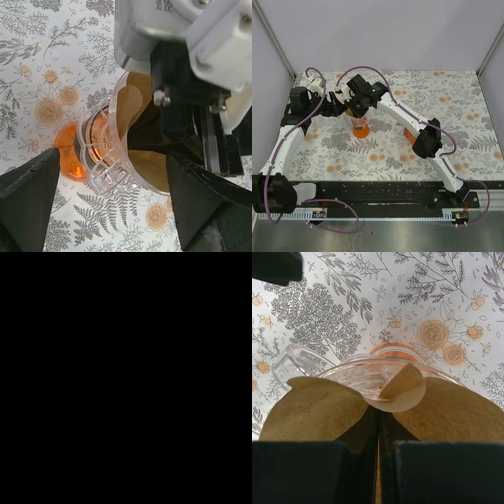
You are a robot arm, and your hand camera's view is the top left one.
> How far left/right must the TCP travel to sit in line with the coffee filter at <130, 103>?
1.1 cm to the right
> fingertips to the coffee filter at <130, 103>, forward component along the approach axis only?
approx. 2.3 cm
